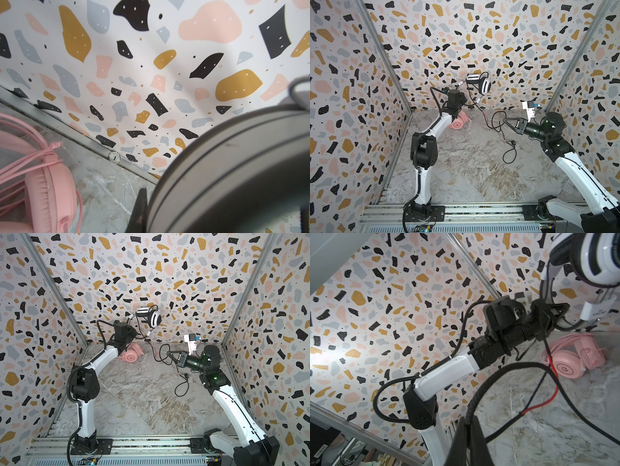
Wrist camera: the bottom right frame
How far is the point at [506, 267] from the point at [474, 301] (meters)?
Roughly 0.249 m.

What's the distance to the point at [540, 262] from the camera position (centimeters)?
The depth is 48.9 cm.

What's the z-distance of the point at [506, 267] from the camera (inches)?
I'd say 24.1 in.

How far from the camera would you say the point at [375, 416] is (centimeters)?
Around 71.3 cm.

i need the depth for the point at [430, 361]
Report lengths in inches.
Roughly 30.3 in from the viewpoint.

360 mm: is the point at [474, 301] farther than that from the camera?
Yes

